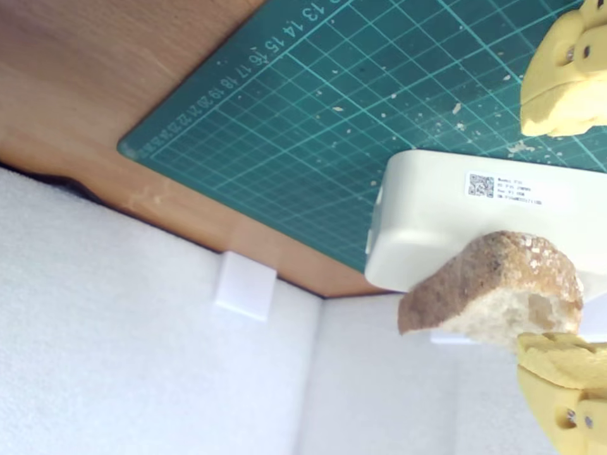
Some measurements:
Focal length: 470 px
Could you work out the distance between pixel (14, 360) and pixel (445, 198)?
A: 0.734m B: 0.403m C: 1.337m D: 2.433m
B: 0.403m
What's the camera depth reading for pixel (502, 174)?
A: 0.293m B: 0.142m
A: 0.293m
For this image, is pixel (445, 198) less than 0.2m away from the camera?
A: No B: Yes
A: No
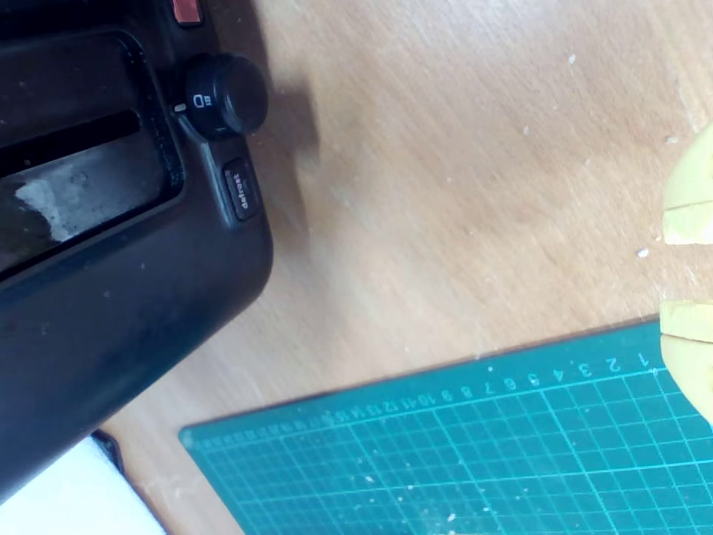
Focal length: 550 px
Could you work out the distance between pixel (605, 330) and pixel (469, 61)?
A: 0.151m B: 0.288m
A: 0.151m
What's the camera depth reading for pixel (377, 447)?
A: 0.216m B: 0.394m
B: 0.394m
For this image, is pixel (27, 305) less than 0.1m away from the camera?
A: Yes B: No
B: No
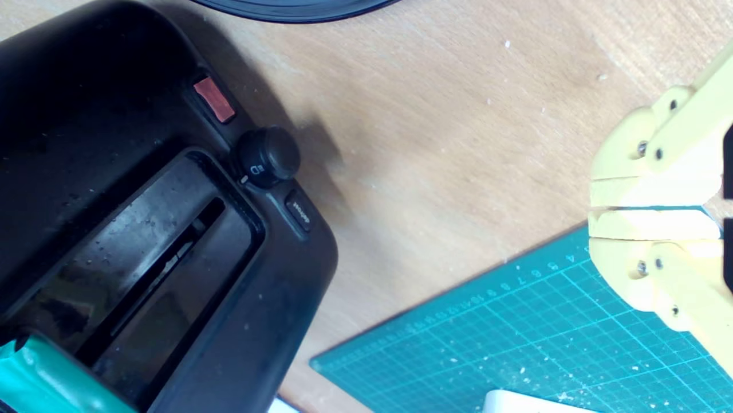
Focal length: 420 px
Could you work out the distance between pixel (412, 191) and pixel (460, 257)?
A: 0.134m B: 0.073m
B: 0.073m
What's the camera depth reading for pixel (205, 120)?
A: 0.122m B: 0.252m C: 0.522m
B: 0.252m
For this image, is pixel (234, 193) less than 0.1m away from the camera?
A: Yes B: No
B: No
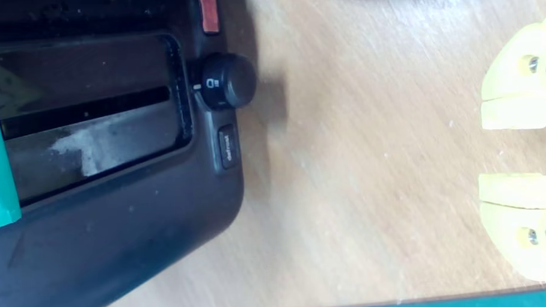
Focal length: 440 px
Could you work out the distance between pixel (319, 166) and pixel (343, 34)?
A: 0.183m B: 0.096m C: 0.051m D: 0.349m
B: 0.096m
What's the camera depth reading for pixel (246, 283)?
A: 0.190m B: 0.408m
B: 0.408m
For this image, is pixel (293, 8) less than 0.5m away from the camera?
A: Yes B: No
A: Yes
